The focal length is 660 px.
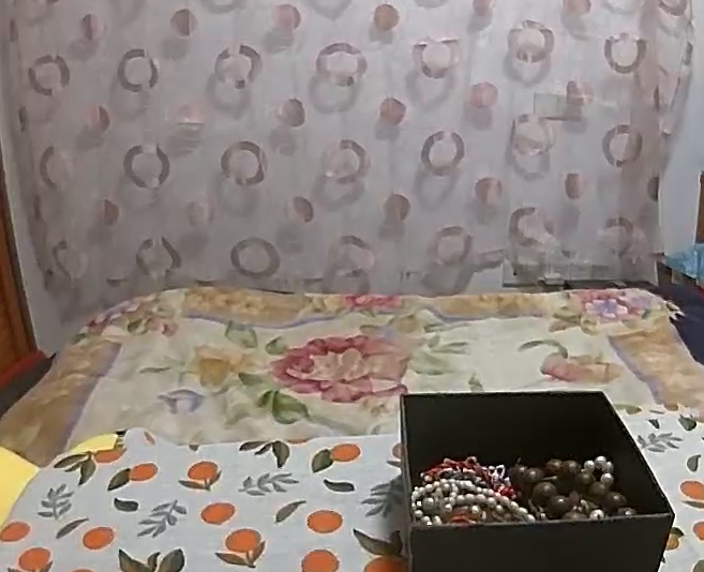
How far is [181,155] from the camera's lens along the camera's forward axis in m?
2.108

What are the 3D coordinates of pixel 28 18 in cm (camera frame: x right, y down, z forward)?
(-108.8, -95.8, 192.9)

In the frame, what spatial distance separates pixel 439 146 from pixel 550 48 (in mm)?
505

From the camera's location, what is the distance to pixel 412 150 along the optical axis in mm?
2143

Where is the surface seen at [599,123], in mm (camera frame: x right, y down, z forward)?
(819, -580, 2093)

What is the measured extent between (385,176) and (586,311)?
929 millimetres

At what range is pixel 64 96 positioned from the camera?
6.629 feet

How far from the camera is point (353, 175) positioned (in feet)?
7.080

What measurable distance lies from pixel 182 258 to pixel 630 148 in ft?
5.144

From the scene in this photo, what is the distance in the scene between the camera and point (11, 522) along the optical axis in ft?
1.205

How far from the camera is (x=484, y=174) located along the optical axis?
2.168 meters

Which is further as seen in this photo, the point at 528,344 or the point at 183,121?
the point at 183,121

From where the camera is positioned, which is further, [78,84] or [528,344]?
[78,84]

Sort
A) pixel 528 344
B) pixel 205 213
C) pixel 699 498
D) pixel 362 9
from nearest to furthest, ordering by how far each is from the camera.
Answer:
pixel 699 498
pixel 528 344
pixel 362 9
pixel 205 213

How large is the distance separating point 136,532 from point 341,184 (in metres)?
1.869

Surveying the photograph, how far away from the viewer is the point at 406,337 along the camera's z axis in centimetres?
133.7

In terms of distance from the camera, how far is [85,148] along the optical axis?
2077 mm
